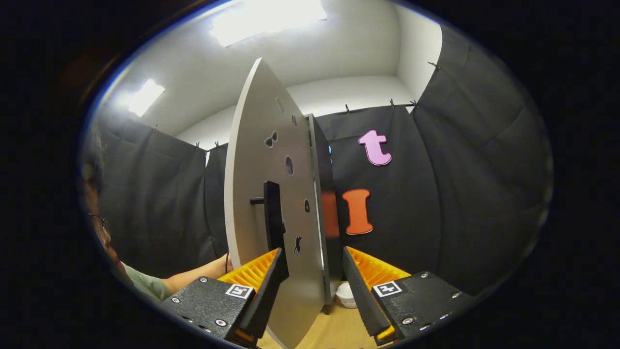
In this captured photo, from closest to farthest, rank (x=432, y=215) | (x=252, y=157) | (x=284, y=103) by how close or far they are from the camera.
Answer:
(x=252, y=157)
(x=284, y=103)
(x=432, y=215)

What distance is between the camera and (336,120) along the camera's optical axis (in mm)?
1009

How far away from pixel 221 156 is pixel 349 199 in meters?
0.93

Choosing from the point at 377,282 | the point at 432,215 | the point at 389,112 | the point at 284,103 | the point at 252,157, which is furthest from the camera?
the point at 389,112

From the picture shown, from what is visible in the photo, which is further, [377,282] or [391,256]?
[391,256]

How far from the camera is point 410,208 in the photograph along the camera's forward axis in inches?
27.38

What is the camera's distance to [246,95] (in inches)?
6.89

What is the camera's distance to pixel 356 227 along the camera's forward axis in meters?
0.77

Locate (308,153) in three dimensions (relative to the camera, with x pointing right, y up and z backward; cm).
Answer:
(-0.7, 8.8, -47.9)

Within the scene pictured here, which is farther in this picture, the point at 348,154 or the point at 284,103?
the point at 348,154

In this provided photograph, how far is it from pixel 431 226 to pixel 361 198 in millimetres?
456

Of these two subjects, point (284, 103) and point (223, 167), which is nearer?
point (284, 103)

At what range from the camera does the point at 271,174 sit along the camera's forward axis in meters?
0.22

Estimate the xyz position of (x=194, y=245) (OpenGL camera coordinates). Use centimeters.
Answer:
(-82.9, -53.8, -77.9)

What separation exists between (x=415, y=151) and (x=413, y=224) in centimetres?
47.3

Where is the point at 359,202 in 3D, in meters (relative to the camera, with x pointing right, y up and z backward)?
(0.259, -0.147, -0.801)

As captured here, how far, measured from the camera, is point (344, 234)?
30.54 inches

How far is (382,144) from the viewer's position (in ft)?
2.77

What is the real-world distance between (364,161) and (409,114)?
533 mm

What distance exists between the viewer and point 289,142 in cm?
32.7

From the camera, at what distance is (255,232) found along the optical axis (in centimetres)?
15.1

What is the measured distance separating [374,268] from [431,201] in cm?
83.3

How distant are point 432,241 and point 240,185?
0.93 m
